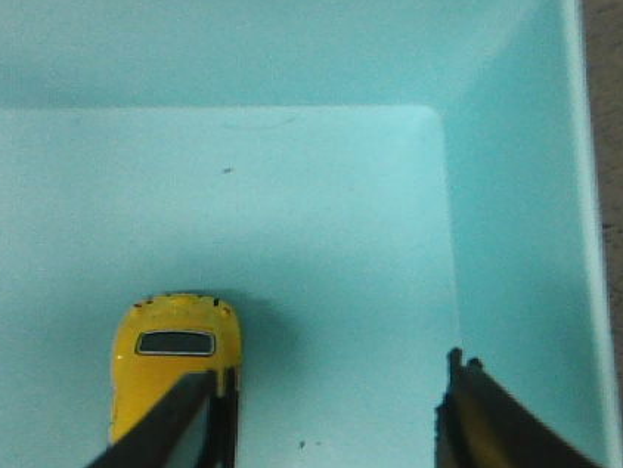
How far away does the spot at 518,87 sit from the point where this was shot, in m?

0.245 meters

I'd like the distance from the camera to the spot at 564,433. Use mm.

222 millimeters

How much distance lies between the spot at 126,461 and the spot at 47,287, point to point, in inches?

8.4 inches

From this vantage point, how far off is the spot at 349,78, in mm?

288 millimeters

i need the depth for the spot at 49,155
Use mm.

297 millimeters

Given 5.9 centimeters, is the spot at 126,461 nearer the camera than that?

No

